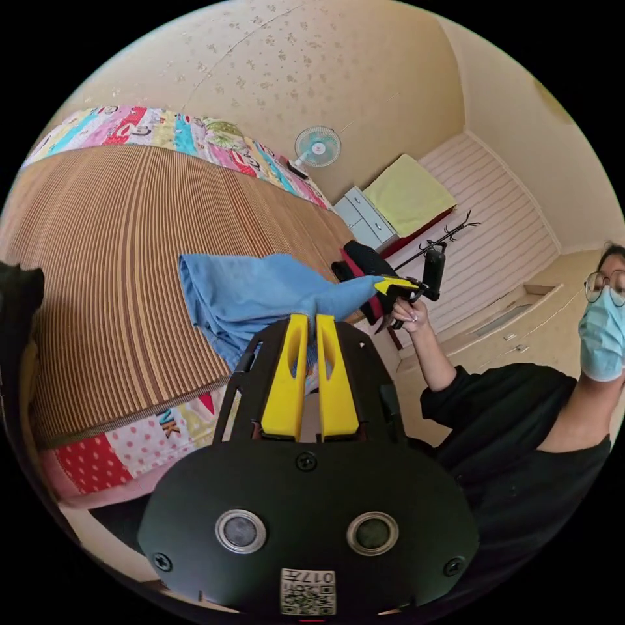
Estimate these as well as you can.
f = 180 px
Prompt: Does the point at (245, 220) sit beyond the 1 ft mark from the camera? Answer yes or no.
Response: Yes

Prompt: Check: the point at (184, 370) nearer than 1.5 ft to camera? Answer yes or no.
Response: Yes

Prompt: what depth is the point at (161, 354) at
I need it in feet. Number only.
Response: 0.7

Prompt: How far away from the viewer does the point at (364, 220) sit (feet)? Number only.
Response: 7.1

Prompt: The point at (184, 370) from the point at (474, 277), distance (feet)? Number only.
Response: 10.1

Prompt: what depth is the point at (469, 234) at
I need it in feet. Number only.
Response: 6.0

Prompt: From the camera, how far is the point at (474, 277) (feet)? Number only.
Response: 6.4

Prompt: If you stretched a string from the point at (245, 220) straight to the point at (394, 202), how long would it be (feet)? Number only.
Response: 7.6

